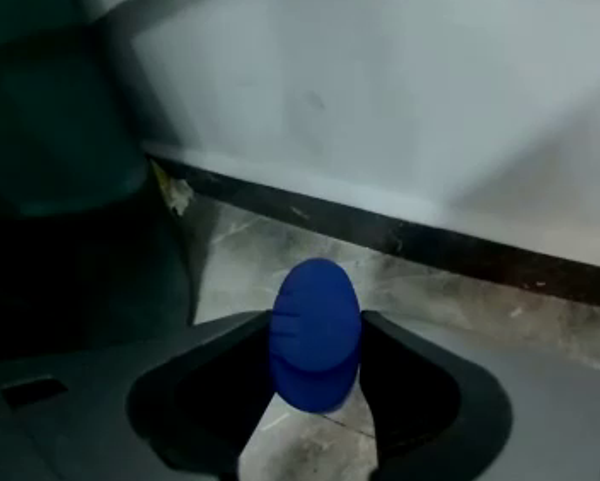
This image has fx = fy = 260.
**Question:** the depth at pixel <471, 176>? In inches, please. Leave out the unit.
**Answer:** 6.5

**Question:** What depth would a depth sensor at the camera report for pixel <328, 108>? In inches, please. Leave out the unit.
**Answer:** 6.9

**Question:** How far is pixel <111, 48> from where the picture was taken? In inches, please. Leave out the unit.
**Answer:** 8.5

